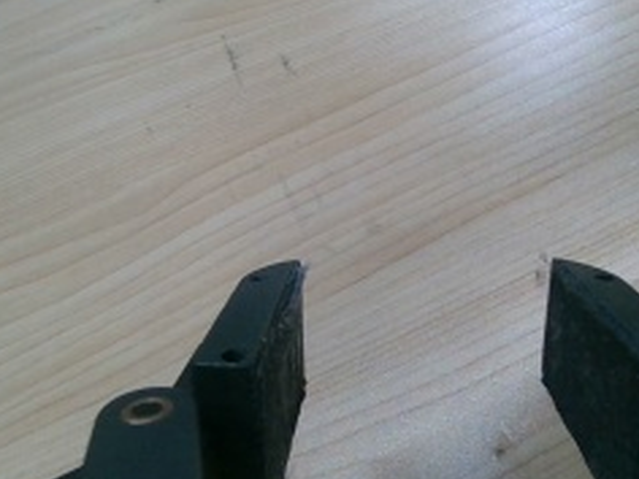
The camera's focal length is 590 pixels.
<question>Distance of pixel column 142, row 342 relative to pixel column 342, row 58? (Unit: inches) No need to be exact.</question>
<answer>6</answer>
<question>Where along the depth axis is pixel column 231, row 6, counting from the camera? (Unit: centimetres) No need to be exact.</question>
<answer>29</answer>
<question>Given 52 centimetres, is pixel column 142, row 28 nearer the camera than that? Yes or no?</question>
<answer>Yes.</answer>
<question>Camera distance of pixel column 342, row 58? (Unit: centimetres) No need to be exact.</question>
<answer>25</answer>
